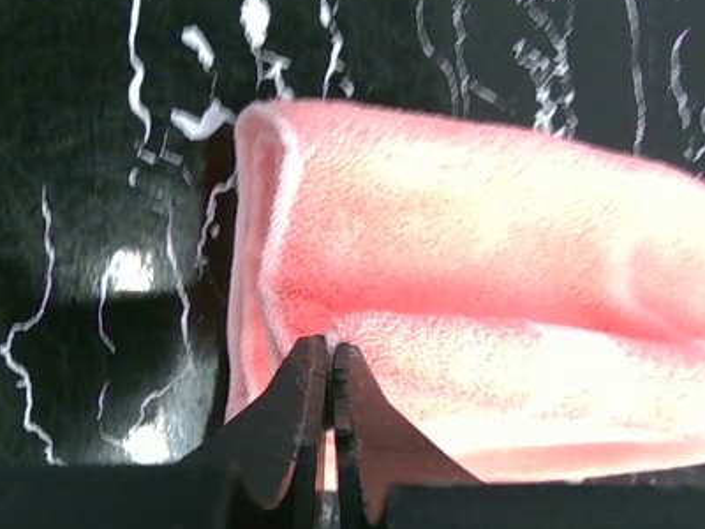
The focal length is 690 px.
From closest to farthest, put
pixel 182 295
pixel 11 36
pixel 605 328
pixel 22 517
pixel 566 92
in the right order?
pixel 22 517 < pixel 11 36 < pixel 182 295 < pixel 605 328 < pixel 566 92

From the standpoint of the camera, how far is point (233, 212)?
0.199 meters

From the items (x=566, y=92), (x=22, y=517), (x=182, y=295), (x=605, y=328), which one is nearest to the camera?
(x=22, y=517)

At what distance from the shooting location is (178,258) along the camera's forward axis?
0.628 feet

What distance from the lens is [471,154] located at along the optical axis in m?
0.209

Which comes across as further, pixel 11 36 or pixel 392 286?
pixel 392 286

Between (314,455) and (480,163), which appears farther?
(480,163)

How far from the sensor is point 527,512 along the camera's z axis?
0.107 ft

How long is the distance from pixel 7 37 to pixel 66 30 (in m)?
0.014

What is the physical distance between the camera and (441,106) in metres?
0.233

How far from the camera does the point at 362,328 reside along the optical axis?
17.9cm

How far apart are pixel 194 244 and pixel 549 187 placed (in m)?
0.114

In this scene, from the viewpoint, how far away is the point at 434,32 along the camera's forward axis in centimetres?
23.0

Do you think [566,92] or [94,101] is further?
[566,92]

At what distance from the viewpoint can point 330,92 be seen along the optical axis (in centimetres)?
21.3

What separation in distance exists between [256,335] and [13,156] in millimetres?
76

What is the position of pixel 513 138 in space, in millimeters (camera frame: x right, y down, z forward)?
(51, -40, 218)

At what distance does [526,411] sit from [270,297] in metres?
0.078

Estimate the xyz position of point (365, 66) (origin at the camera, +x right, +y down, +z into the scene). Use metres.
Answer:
(0.004, -0.063, 0.218)

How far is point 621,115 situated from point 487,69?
7.0cm

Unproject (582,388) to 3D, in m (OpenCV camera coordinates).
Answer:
(0.065, 0.035, 0.196)

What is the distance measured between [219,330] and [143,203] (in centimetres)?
4.2

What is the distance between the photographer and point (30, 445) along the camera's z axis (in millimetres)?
175
